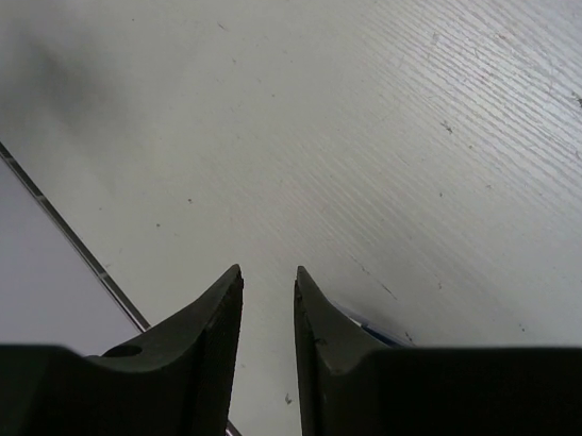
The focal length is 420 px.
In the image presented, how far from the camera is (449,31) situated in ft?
0.746

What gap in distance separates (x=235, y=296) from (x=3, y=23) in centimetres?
38.6

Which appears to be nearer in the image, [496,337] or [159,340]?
[159,340]

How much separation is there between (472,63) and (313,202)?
11.7cm

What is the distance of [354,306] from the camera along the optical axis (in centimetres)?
25.7

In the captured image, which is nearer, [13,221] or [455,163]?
[455,163]

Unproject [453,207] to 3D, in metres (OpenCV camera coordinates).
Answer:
(0.090, -0.006, 0.232)

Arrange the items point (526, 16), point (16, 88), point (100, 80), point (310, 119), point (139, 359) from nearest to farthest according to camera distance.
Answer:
point (139, 359) < point (526, 16) < point (310, 119) < point (100, 80) < point (16, 88)

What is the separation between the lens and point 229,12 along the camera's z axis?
279 millimetres

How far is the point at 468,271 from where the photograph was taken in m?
0.230

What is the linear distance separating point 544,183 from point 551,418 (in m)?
0.217

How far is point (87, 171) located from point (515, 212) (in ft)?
1.020

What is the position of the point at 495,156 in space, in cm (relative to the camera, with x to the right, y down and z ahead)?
(10.8, -3.2, 22.2)

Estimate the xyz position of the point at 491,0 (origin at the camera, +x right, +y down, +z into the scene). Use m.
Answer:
(0.104, -0.113, 0.219)

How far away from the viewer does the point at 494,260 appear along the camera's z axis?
0.225m

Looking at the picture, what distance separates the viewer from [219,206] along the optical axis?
29.1 centimetres

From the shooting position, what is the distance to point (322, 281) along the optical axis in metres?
0.264

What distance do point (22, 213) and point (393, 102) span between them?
0.334 metres

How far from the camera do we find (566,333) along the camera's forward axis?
21.3 cm

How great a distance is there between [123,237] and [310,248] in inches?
6.20

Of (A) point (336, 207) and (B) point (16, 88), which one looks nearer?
(A) point (336, 207)

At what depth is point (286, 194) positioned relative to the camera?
270mm

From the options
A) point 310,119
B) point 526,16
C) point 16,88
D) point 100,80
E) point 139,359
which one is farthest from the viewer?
point 16,88
